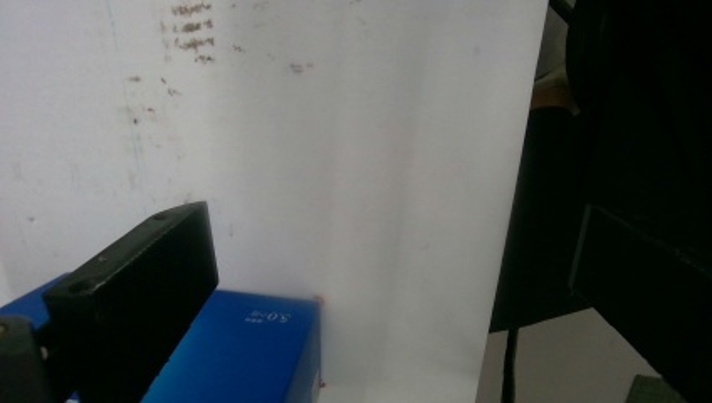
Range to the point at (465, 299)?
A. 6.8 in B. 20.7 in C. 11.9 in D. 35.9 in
C. 11.9 in
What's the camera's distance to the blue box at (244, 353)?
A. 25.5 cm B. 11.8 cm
A. 25.5 cm
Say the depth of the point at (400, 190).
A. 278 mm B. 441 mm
A. 278 mm
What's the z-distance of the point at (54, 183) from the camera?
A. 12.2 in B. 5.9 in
A. 12.2 in
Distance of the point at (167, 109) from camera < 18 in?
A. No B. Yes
B. Yes
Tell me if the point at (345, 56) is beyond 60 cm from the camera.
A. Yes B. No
B. No
